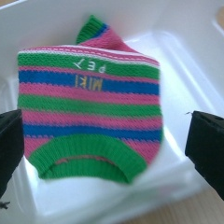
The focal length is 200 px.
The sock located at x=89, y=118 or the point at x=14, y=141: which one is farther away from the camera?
sock located at x=89, y=118
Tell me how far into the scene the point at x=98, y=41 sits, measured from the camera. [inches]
9.2
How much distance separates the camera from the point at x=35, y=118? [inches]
8.2
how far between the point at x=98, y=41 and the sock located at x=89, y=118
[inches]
3.6
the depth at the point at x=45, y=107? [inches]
8.3
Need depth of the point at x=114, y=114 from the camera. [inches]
9.1
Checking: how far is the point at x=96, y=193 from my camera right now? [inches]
8.2
